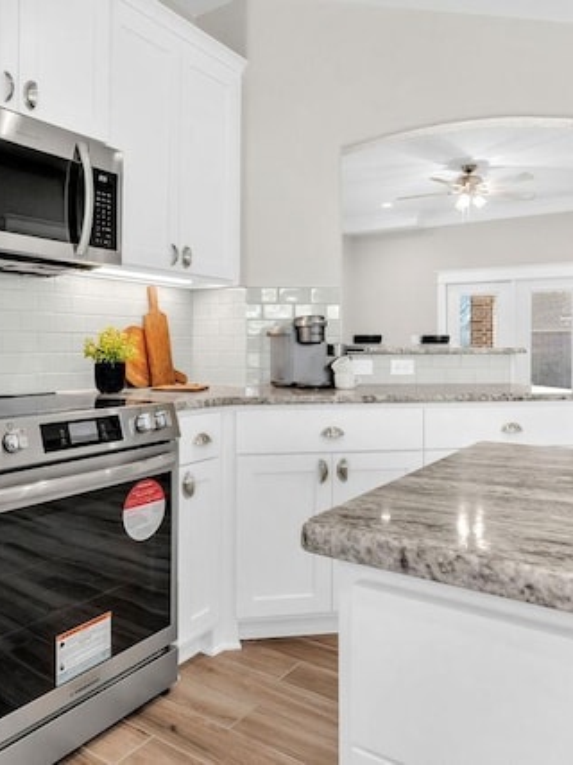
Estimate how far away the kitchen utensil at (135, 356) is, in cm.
278.1
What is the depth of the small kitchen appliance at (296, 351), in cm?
295.7
